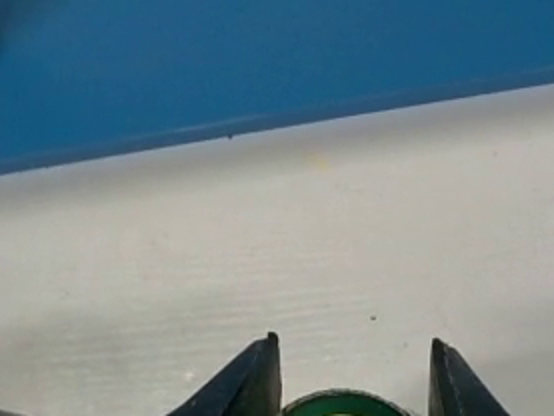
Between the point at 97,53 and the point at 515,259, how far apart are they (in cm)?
22.0

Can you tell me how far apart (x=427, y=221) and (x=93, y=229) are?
14.9cm

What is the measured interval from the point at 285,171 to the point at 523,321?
0.399 ft

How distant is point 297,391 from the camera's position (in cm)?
30.4

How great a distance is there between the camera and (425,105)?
34.1cm

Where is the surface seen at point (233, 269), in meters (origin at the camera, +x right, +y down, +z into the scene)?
(-0.018, 0.026, 0.335)

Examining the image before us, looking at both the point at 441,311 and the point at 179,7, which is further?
the point at 179,7

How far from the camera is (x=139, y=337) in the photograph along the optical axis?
1.094 ft

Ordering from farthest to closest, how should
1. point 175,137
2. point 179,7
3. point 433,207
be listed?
point 179,7 → point 175,137 → point 433,207

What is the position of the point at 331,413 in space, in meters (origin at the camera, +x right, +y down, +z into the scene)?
(0.008, 0.030, 0.114)

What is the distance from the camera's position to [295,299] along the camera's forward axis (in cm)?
32.0

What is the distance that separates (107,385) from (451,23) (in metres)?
0.212

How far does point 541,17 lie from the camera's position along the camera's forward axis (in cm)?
33.2

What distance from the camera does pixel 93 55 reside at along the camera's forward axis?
0.392 metres

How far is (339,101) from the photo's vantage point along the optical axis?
344 mm

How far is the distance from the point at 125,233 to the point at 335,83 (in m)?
0.113

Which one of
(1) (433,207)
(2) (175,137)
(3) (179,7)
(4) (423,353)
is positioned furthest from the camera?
(3) (179,7)

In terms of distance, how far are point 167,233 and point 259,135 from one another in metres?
0.059

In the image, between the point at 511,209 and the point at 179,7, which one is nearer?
the point at 511,209

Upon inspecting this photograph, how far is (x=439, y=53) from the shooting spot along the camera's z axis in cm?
33.9

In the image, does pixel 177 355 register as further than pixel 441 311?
Yes

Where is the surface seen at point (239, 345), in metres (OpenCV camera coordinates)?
(-0.015, 0.056, 0.319)

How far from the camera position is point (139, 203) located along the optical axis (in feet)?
1.187
